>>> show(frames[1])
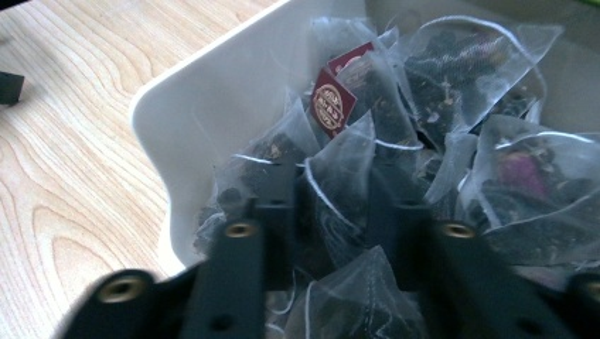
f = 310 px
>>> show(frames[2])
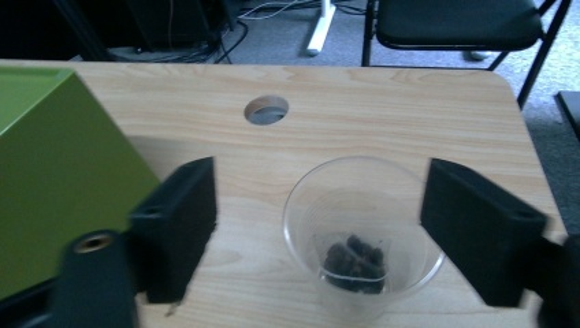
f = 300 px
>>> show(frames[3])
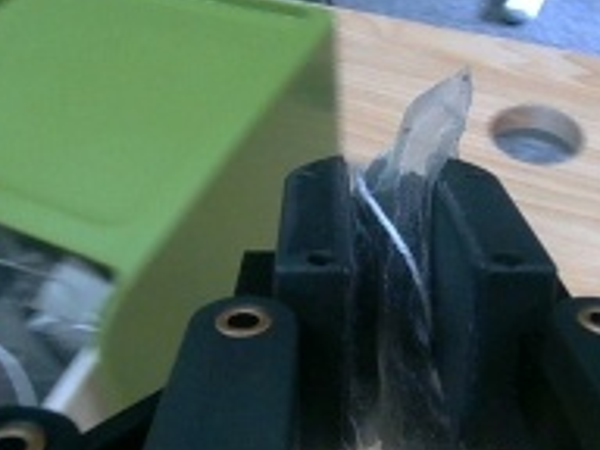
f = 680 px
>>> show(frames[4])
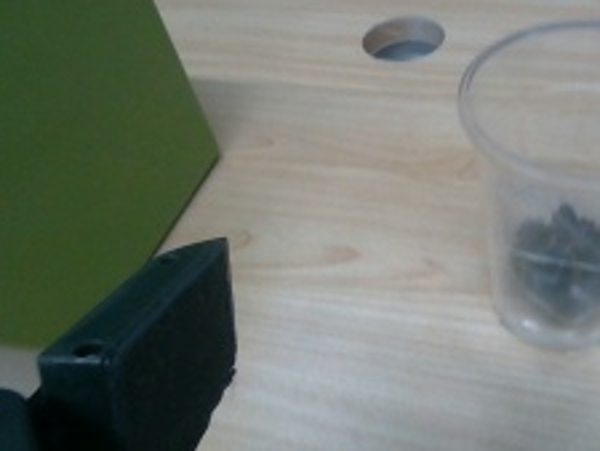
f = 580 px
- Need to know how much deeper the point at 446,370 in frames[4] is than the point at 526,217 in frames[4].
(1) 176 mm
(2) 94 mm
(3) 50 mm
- (3)
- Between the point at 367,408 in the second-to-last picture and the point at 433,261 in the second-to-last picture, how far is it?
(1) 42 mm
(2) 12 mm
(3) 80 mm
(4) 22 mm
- (4)
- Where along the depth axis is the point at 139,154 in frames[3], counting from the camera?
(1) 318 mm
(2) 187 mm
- (2)
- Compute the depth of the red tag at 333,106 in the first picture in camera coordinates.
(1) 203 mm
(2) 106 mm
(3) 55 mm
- (2)
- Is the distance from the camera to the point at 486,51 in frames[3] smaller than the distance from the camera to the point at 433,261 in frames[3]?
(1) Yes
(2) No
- (2)
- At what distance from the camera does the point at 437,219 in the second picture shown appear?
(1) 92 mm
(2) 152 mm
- (1)
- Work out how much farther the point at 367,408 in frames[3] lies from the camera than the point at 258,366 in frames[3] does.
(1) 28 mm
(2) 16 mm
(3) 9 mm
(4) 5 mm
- (1)
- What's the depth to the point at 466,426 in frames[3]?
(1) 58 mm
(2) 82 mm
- (2)
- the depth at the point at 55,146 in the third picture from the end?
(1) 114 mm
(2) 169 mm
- (2)
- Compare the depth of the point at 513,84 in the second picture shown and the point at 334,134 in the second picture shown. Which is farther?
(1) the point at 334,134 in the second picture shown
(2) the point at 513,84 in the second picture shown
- (2)
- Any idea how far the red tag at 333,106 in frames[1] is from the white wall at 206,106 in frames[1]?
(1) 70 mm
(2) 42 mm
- (2)
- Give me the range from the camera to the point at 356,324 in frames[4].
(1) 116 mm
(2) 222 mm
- (2)
